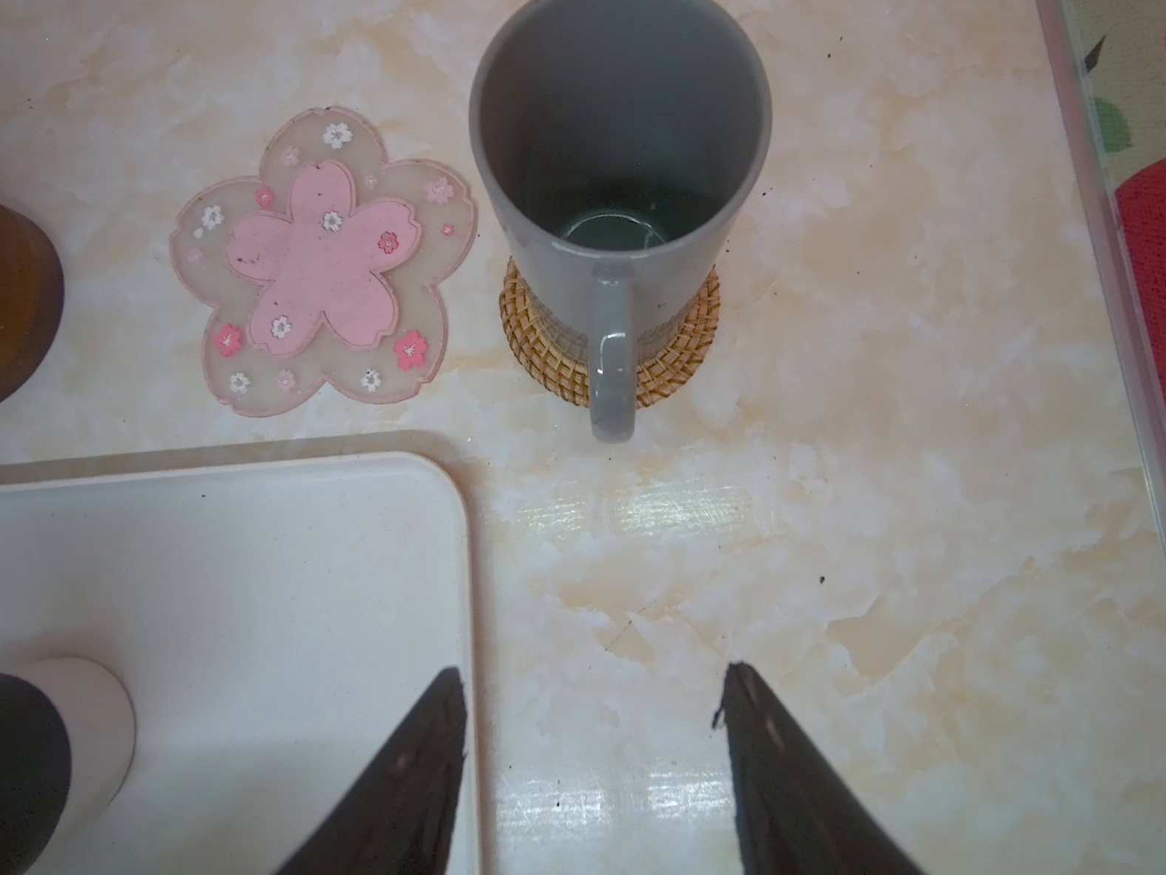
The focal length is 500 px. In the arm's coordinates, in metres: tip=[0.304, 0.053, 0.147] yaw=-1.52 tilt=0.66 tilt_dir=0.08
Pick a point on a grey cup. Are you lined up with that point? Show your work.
Grey cup: pixel (618, 113)
Where the gripper would land if lowered vertically: (594, 589)
Gap right in the picture ≈ 0.010 m
Gap up in the picture ≈ 0.162 m
Picture right, in the arm's axes = (cos(yaw), sin(yaw)) = (cos(-1.52), sin(-1.52)) = (0.051, -0.999)
Picture up, in the arm's axes = (-sin(yaw), cos(yaw)) = (0.999, 0.051)
Move = gap right · picture right + gap up · picture up = 0.010 · (0.051, -0.999) + 0.162 · (0.999, 0.051) = (0.162, -0.002) m
Goal = tip + move = (0.304, 0.053) + (0.162, -0.002) = (0.466, 0.051) m
Distance to move = √(0.162² + (-0.002)²) = 0.162 m
Lined up (within 0.02 m)? 0.162 ≥ 0.02, so no
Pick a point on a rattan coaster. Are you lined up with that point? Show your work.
Rattan coaster: pixel (559, 372)
Where the gripper would land if lowered vertically: (594, 589)
Gap right in the picture ≈ -0.016 m
Gap up in the picture ≈ 0.094 m
Picture right, in the arm's axes = (cos(yaw), sin(yaw)) = (cos(-1.52), sin(-1.52)) = (0.051, -0.999)
Picture up, in the arm's axes = (-sin(yaw), cos(yaw)) = (0.999, 0.051)
Move = gap right · picture right + gap up · picture up = -0.016 · (0.051, -0.999) + 0.094 · (0.999, 0.051) = (0.093, 0.021) m
Goal = tip + move = (0.304, 0.053) + (0.093, 0.021) = (0.397, 0.074) m
Distance to move = √(0.093² + 0.021²) = 0.095 m
Lined up (within 0.02 m)? 0.095 ≥ 0.02, so no
